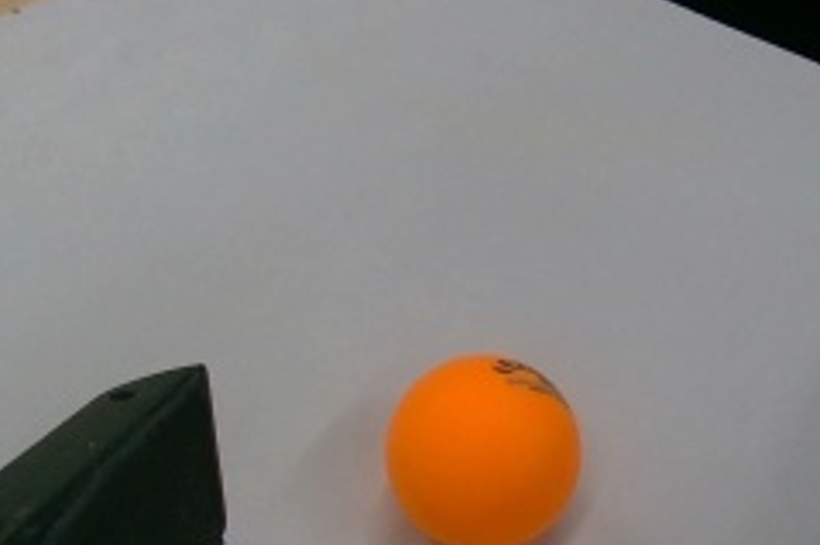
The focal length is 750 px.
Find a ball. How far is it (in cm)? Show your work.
Position in the image: (485, 450)
Endpoints: (385, 454), (581, 454)
Apparent size = 581 - 385 = 196 px
True size ≈ 3.9 cm
Distance from the camera = focal length * true size / apparent size = 750 * 3.9 / 196 = 14.9 cm
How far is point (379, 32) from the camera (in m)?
0.277
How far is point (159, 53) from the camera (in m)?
0.250
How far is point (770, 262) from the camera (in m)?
0.236
